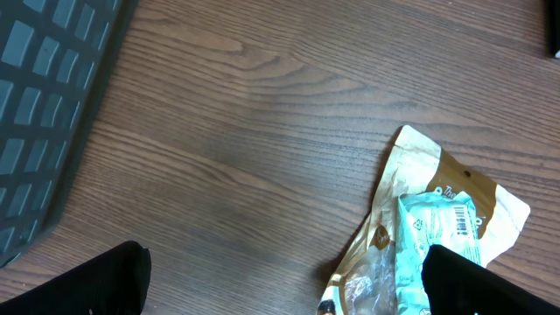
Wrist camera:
farther one between the point at column 521, row 250 and the crumpled snack packets @ column 437, row 228: point at column 521, row 250
closer one (the point at column 223, row 208, the point at column 447, row 253): point at column 447, row 253
measured depth of the point at column 200, row 192 (inches): 11.5
which nearer the point at column 24, row 259 vs the point at column 487, row 274: point at column 487, row 274
point-to-point distance the point at column 200, row 192–the crumpled snack packets @ column 437, row 228 (inches): 8.7
the point at column 499, row 31 camera range (inches): 11.3
estimated 3D distance, the point at column 499, row 31 to the point at column 223, row 208 (inches): 13.2
